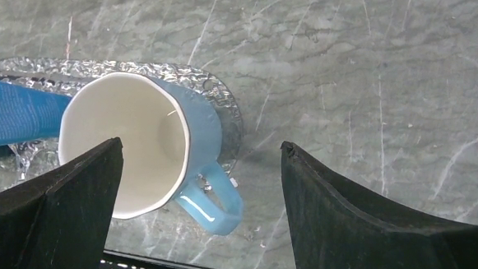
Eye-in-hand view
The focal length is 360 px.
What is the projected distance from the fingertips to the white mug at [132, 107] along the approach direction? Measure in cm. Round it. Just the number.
8
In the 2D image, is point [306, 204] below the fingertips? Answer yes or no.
Yes
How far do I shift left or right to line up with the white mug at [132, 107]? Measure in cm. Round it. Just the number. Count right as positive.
-5
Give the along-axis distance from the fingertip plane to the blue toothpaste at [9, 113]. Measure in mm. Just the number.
47
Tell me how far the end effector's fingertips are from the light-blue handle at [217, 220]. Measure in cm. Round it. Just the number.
7
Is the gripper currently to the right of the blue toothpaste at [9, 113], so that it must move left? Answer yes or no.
Yes
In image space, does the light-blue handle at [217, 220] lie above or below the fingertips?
Below
